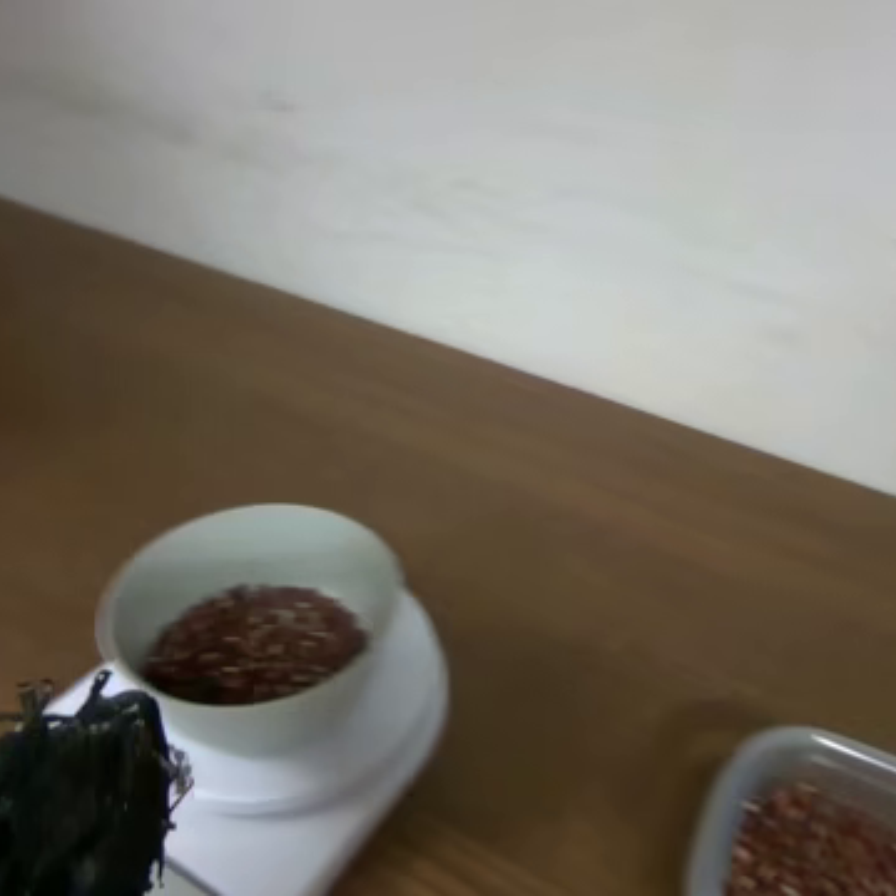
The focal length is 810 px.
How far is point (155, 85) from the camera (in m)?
0.720
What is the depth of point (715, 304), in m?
0.603
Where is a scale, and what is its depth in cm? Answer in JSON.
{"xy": [277, 817], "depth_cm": 32.9}
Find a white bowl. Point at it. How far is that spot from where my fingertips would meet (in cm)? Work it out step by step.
Where the fingertips would meet: at (564, 743), depth: about 9.5 cm
White bowl: at (265, 543), depth: about 39.5 cm
Forward = object depth - fingertip depth = 39.5 - 9.5 = 30.0 cm
Right of the fingertips: about -14.7 cm
Down from the fingertips: about 1.3 cm
Distance = sqrt(forward^2 + right^2 + down^2) = sqrt(30.0^2 + (-14.7)^2 + 1.3^2) = 33.4 cm
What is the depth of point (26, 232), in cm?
80.9
